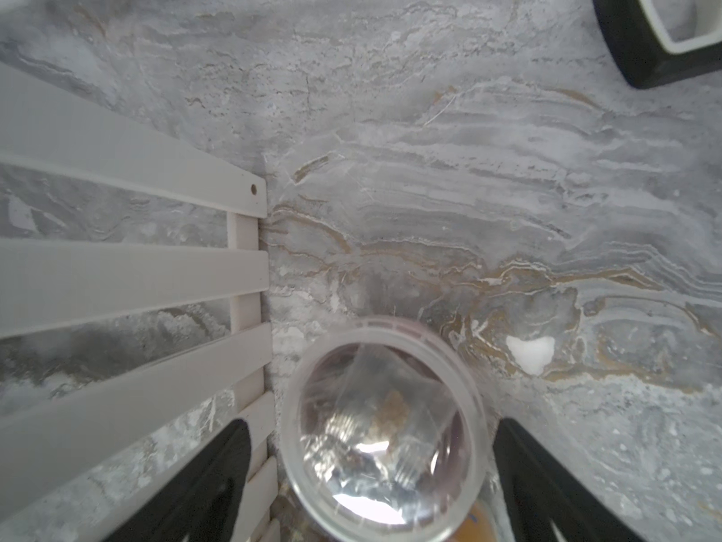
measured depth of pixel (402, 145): 6.3 inches
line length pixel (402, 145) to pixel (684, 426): 7.0 inches
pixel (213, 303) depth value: 7.6 inches
